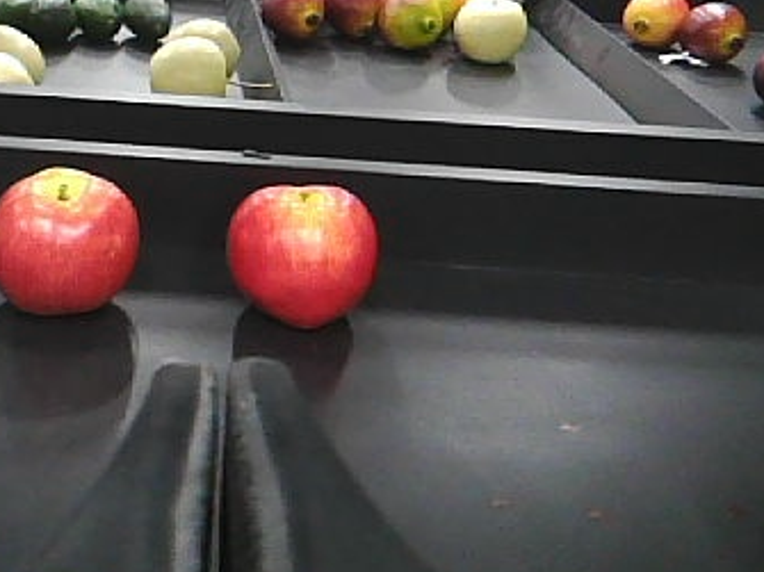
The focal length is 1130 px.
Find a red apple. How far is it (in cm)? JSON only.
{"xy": [60, 233], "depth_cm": 68.9}
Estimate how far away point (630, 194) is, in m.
0.814
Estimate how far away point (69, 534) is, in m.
0.081
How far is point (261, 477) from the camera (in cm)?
9.2
